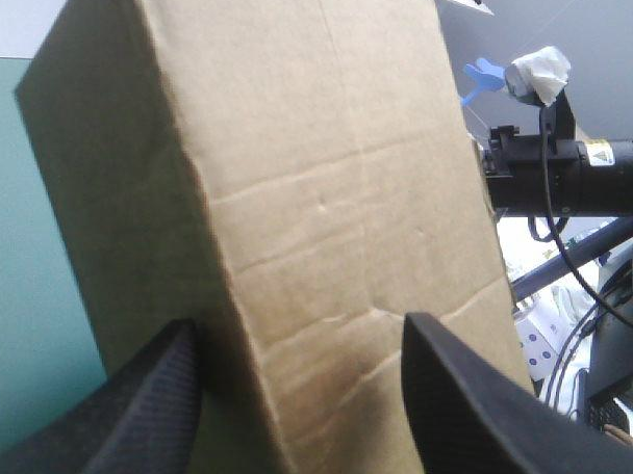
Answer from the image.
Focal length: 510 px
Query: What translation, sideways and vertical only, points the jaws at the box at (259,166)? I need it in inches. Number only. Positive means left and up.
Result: (0.4, 1.7)
